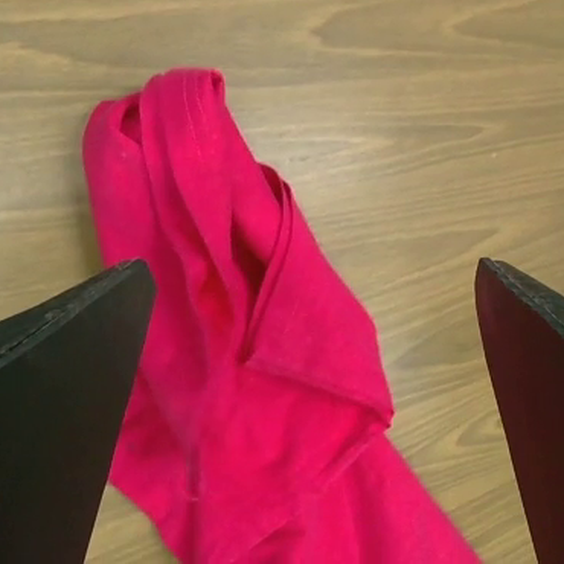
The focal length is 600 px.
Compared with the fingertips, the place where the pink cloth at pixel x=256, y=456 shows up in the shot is lower.
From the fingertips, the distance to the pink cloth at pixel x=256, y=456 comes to 8.5 inches.
